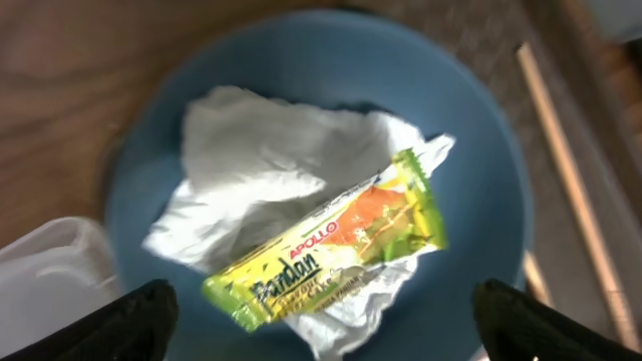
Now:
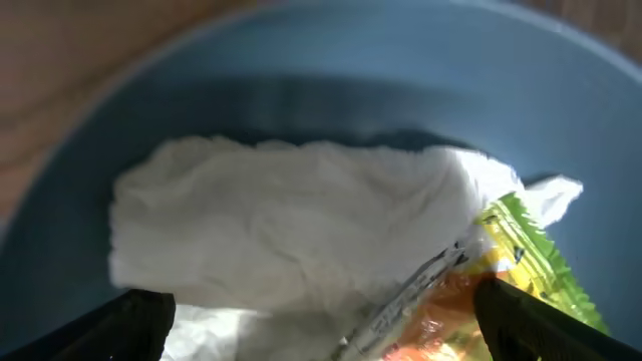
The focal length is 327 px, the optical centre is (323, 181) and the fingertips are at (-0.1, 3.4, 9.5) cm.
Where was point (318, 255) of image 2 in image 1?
[297, 168]
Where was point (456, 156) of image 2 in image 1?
[386, 120]
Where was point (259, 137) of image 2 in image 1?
[271, 95]
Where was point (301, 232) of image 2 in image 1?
[290, 152]
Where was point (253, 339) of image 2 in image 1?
[253, 216]
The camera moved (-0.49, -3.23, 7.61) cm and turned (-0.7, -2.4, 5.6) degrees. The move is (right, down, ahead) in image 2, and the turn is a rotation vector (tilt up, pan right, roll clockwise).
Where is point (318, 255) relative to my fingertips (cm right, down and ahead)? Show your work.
Same point in image 1: (297, 168)
Lens distortion: small
Corrected for the turn = (297, 168) rotated by (0.7, 2.4, -5.6) degrees = (309, 166)
Shift in y = 166 − 255 = -89 px
Pixels from centre = 166 − 181 = -15 px
Depth = (focal length × move down − pixels from centre × move ahead) ÷ shift = (327 × (-3.23) − (-15) × 7.61) ÷ (-89) = (-1056.21 − (-114.15)) ÷ (-89) = -942.06 ÷ (-89) = 10.6 cm
Right of the camera = (x − centre x) × depth ÷ focal length = (318 − 323) × 10.6 ÷ 327 = -0.2 cm
Down from the camera = (y − centre y) × depth ÷ focal length = (255 − 181) × 10.6 ÷ 327 = 2.4 cm
Offset = (right, down, depth) − fingertips = (-0.2, 2.4, 10.6) − (-0.1, 3.4, 9.5) = (-0.1, -1.0, 1.1) cm
Would closing now pinch that exact spot? maybe
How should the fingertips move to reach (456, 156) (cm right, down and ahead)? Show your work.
Same point in image 1: (386, 120)
Lens distortion: small
Corrected for the turn = (386, 120) rotated by (0.7, 2.4, -5.6) degrees = (394, 109)
Shift in x = 394 − 456 = -62 px
Pixels from centre = 394 − 323 = 71 px
Depth = (focal length × move right − pixels from centre × move ahead) ÷ shift = (327 × (-0.49) − 71 × 7.61) ÷ (-62) = (-160.23 − 540.31) ÷ (-62) = -700.54 ÷ (-62) = 11.3 cm
Right of the camera = (x − centre x) × depth ÷ focal length = (456 − 323) × 11.3 ÷ 327 = 4.6 cm
Down from the camera = (y − centre y) × depth ÷ focal length = (156 − 181) × 11.3 ÷ 327 = -0.9 cm
Offset = (right, down, depth) − fingertips = (4.6, -0.9, 11.3) − (-0.1, 3.4, 9.5) = (4.7, -4.3, 1.8) cm
Would closing now pinch that exact spot? no
